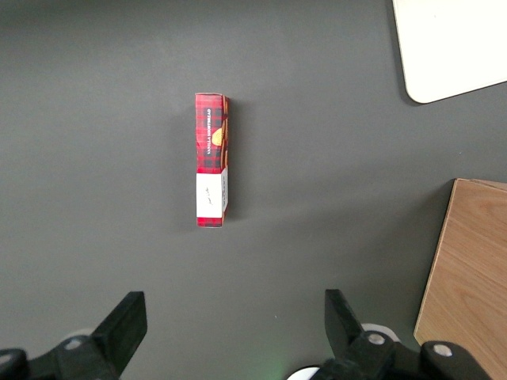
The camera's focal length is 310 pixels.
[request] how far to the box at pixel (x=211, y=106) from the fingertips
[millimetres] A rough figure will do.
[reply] ~351 mm
